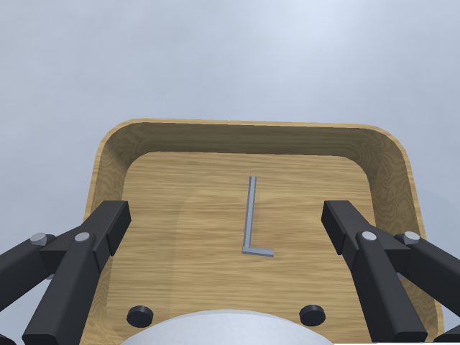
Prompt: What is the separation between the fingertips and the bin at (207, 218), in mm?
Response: 115 millimeters

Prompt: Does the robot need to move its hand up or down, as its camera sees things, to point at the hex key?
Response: Down

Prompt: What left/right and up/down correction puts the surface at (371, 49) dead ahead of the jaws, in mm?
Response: 159 millimeters to the right and 52 millimeters up

